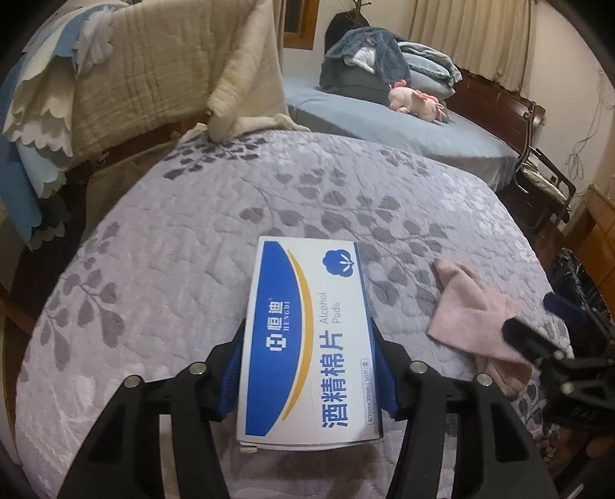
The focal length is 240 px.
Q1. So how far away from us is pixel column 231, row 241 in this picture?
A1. 18.2 cm

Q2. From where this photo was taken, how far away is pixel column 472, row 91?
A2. 141.6 cm

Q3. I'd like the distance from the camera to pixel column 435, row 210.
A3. 25.3 cm

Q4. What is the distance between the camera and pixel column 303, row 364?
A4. 8.5 cm

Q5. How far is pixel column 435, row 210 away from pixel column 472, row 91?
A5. 247.4 cm

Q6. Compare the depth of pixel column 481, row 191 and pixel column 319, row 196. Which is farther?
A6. pixel column 481, row 191

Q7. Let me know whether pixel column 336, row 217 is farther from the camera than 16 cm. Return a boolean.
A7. true

